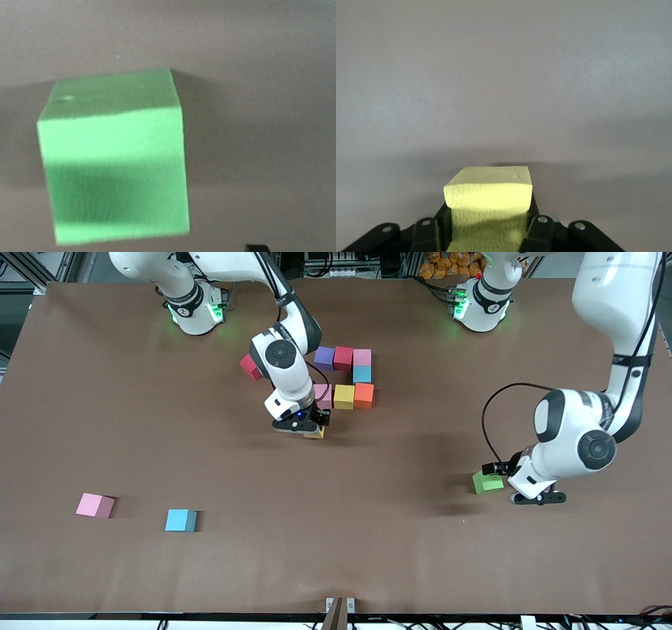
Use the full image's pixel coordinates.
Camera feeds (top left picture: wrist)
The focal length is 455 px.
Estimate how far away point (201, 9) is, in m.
0.23
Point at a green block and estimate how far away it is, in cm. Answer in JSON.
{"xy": [116, 157], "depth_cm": 19.4}
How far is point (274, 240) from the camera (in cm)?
27.4
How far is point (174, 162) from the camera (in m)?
0.20
